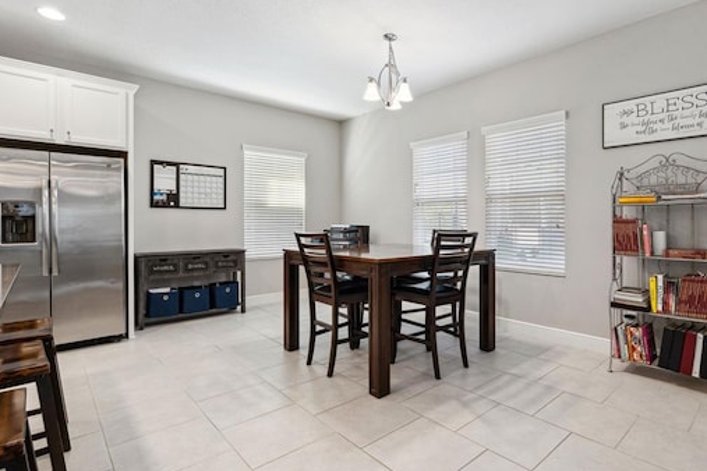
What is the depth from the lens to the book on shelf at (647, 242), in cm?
291.2
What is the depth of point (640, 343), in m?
2.902
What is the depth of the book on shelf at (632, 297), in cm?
293.4
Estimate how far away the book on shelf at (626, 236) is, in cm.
298.6
